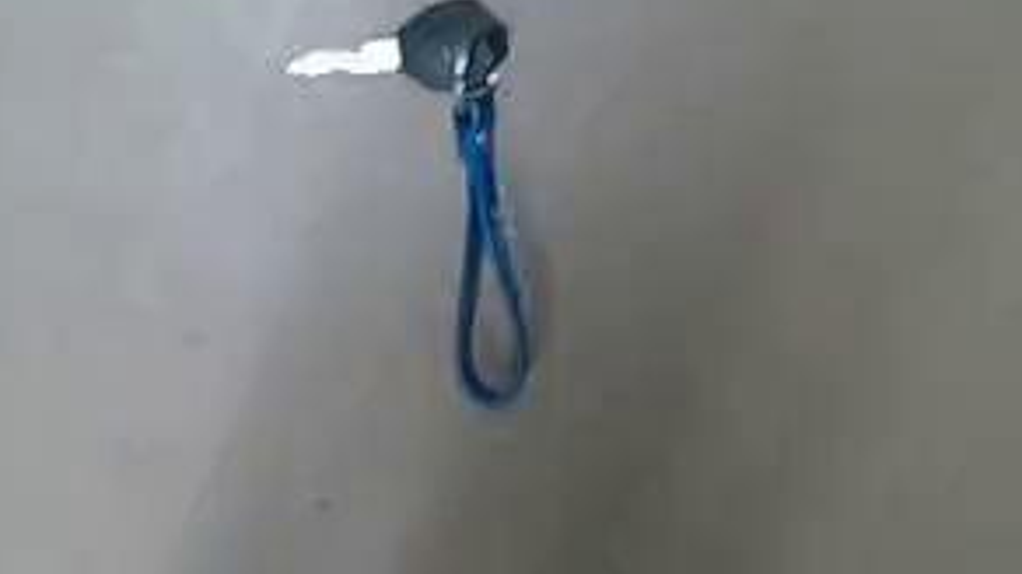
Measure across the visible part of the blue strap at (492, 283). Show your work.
True size ≈ 10.1 cm
Edge pixels: (489, 92), (494, 407)
Size in the image = sqrt((494 - 489)^2 + (407 - 92)^2) = 315 px
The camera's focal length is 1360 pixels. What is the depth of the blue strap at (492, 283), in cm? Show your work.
Distance from the camera = focal length * true size / size in the image = 1360 * 10.1 / 315 = 43.6 cm
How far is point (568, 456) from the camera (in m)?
0.446
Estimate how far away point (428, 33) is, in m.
0.417
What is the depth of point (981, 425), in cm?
44.9
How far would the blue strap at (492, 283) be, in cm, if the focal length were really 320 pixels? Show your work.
Distance from the camera = focal length * true size / size in the image = 320 * 10.1 / 315 = 10.3 cm
